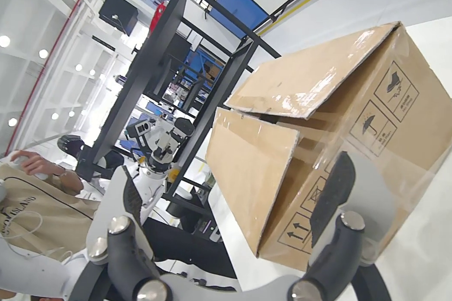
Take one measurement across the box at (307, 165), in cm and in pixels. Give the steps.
Actual span ≈ 28.1 cm
Edges: (229, 206), (447, 94)
Apparent span = sqrt((447 - 229)^2 + (206 - 94)^2) = 245 px
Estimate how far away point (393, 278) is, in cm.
22.2
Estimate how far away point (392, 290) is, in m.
0.22
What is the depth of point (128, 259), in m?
0.07
